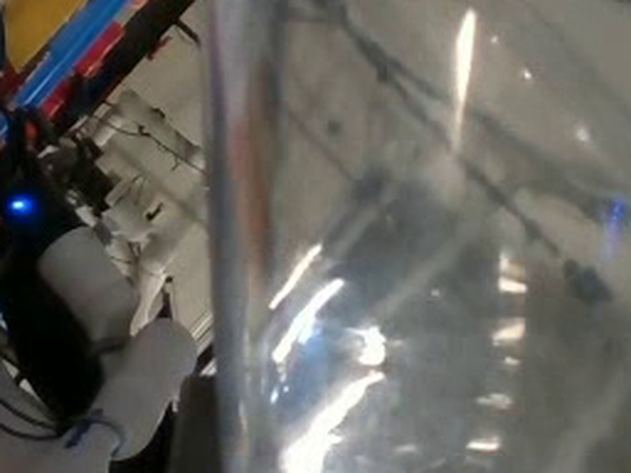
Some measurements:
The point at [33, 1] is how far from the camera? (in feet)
5.5 ft.
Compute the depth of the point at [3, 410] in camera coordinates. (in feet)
4.9 ft.
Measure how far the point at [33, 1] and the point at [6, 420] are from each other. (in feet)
1.6 ft.
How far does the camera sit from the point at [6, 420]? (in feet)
4.8 ft.
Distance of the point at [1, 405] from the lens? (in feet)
4.9 ft.
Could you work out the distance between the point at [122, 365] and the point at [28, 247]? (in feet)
0.6 ft.
